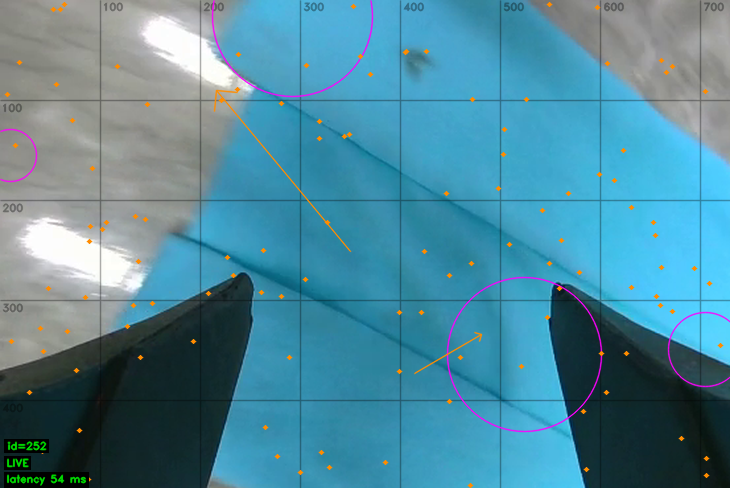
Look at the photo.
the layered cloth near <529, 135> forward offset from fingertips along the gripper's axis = 10 cm
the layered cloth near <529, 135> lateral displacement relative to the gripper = right: 5 cm
